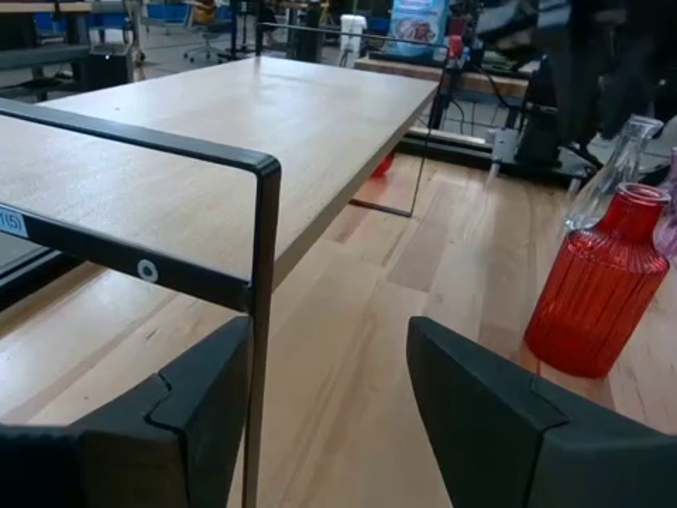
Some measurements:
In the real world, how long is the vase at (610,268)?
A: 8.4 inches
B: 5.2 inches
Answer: B
